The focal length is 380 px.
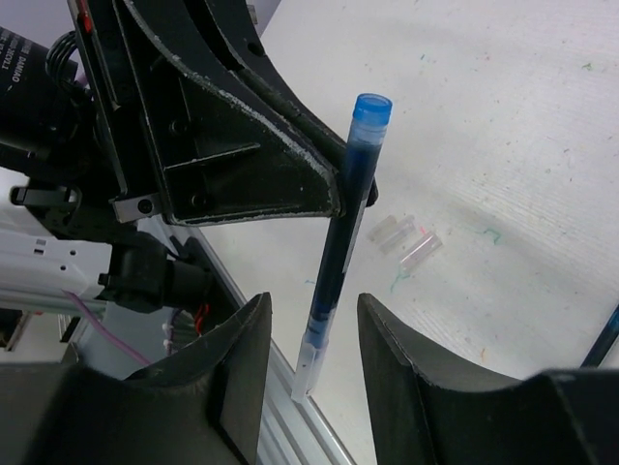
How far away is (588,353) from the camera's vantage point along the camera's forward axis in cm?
24.3

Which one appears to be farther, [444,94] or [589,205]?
[444,94]

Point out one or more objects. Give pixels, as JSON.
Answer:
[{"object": "short clear cap", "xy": [309, 360]}]

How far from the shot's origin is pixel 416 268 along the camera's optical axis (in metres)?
0.341

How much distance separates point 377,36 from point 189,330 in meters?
0.466

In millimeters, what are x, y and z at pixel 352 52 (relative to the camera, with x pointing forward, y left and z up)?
(478, -45, 234)

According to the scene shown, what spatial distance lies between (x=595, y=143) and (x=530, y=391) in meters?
0.309

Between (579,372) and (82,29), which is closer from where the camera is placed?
(579,372)

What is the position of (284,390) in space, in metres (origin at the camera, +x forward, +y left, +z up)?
(0.401, 0.034, -0.161)

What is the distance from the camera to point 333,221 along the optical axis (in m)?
0.119

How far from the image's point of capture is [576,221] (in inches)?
10.53

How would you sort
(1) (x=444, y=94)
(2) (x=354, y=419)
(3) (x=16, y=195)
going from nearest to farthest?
(3) (x=16, y=195) < (2) (x=354, y=419) < (1) (x=444, y=94)

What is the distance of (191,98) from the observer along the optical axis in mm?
144

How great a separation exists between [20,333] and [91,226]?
1.424m

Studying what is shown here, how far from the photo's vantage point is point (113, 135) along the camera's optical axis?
152mm

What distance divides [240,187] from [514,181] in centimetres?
25.0

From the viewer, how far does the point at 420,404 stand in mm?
61

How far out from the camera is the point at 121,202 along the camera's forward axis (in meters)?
0.152
